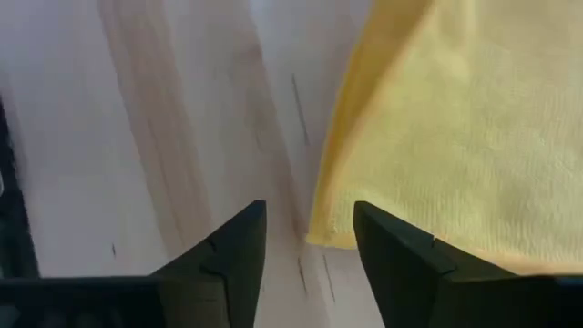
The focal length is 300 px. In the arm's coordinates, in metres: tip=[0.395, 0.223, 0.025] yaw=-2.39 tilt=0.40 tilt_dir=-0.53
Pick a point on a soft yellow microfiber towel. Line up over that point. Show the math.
Soft yellow microfiber towel: pixel (454, 144)
Going straight down, the gripper lands at: (319, 204)
Gap right in the picture ≈ 0.061 m
Gap up in the picture ≈ 0.028 m
Picture right, in the arm's axes = (cos(yaw), sin(yaw)) = (cos(-2.39), sin(-2.39)) = (-0.731, -0.683)
Picture up, in the arm's axes = (-sin(yaw), cos(yaw)) = (0.683, -0.731)
Move = gap right * picture right + gap up * picture up = 0.061 * (-0.731, -0.683) + 0.028 * (0.683, -0.731) = (-0.025, -0.062) m
Goal = tip + move = (0.395, 0.223) + (-0.025, -0.062) = (0.370, 0.161) m
Length of the move = sqrt((-0.025)^2 + (-0.062)^2) = 0.067 m
Lined up to begin with (within 0.02 m)? 0.067 >= 0.02, so no
